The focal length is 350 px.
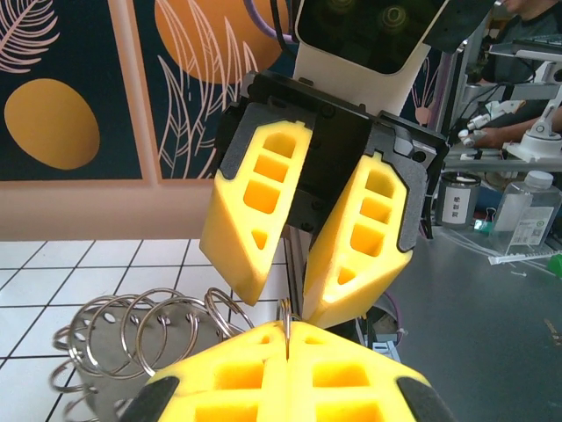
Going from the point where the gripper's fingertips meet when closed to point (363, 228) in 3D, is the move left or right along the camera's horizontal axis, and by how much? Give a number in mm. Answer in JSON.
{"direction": "right", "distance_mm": 26}

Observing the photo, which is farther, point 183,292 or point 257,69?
point 257,69

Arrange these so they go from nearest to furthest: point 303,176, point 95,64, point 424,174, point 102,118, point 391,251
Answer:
1. point 391,251
2. point 424,174
3. point 303,176
4. point 95,64
5. point 102,118

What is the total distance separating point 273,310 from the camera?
1.829 ft

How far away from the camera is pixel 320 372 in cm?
7.2

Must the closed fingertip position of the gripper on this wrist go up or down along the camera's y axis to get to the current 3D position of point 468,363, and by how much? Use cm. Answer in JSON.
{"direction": "down", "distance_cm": 17.2}

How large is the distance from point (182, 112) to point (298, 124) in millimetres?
606

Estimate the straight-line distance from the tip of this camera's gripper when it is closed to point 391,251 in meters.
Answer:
0.045

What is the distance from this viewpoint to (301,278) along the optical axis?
62.7 centimetres

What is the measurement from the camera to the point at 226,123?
0.160 metres

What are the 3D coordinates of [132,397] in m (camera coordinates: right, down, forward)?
(-0.180, 0.226, 0.420)

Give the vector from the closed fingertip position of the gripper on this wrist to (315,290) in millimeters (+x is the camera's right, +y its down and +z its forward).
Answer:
(10, -10, 16)

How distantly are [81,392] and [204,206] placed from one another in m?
0.428

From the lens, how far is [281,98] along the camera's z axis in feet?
0.478

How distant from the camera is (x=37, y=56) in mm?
625

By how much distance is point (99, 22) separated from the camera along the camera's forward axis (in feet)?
1.975

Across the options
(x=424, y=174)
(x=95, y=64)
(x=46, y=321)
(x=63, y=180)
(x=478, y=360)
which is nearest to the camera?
(x=424, y=174)

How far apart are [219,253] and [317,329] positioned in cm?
4.5

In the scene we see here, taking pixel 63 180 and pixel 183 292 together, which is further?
pixel 63 180

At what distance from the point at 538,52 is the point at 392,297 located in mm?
437

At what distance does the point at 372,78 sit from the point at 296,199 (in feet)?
0.211

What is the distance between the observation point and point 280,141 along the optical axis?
0.427 feet

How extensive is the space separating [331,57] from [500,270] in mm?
671

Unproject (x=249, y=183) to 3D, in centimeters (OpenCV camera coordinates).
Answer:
(-1.0, -1.0, 11.5)

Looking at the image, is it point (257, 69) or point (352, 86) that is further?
point (257, 69)

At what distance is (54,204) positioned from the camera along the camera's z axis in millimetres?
759

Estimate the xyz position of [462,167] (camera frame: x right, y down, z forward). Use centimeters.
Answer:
(58.1, -14.4, 109.5)
